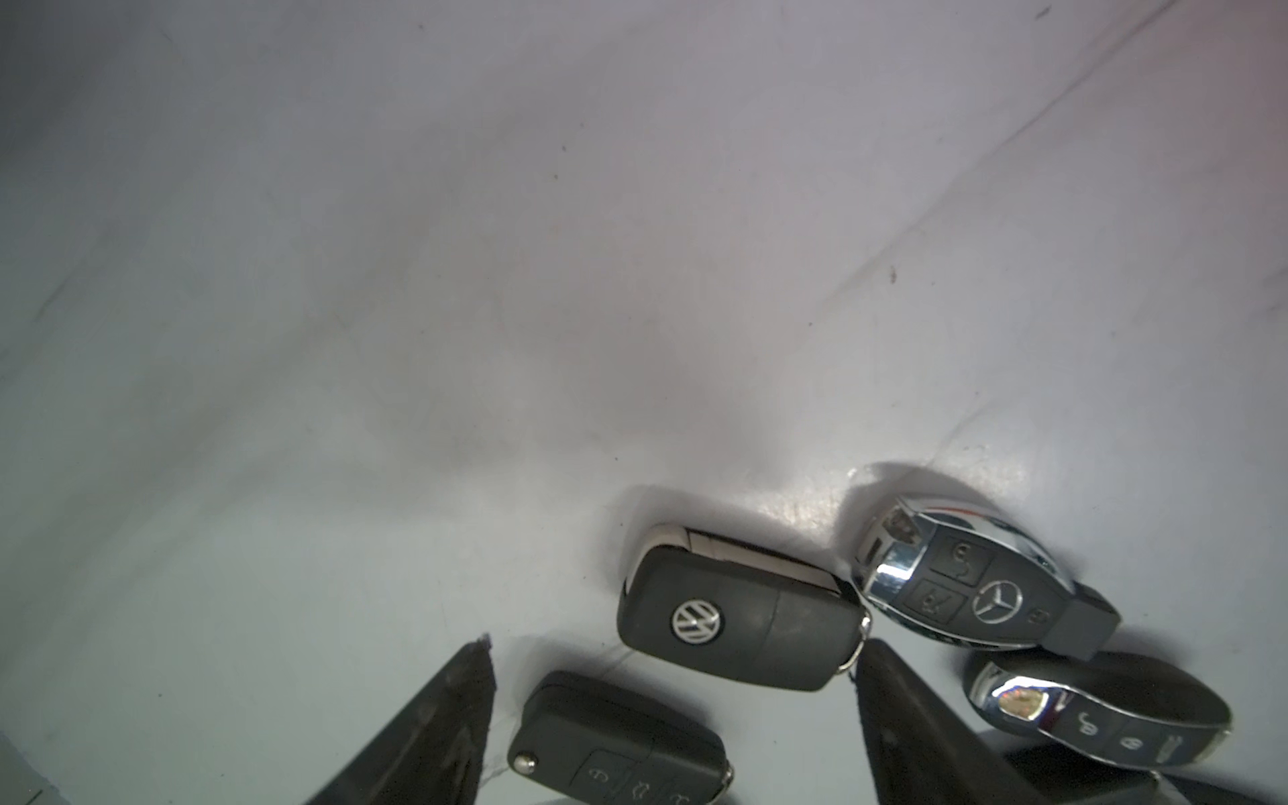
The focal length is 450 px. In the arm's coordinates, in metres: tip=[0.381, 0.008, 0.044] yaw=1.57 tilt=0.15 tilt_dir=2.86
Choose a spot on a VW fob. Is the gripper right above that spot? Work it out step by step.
VW fob: pixel (738, 618)
Spot straight below the gripper: (659, 593)
Offset right in the image ≈ 0.020 m
Offset up in the image ≈ -0.009 m
Image right, in the arm's axes = (cos(yaw), sin(yaw)) = (cos(1.57), sin(1.57)) = (0.001, 1.000)
Image up, in the arm's axes = (-sin(yaw), cos(yaw)) = (-1.000, 0.001)
Move = offset right × image right + offset up × image up = 0.020 × (0.001, 1.000) + (-0.009) × (-1.000, 0.001) = (0.009, 0.020) m
Goal = tip + move = (0.381, 0.008) + (0.009, 0.020) = (0.390, 0.028) m
Distance to move = √(0.009² + 0.020²) = 0.022 m
Lined up (within 0.02 m)? 0.022 ≥ 0.02, so no
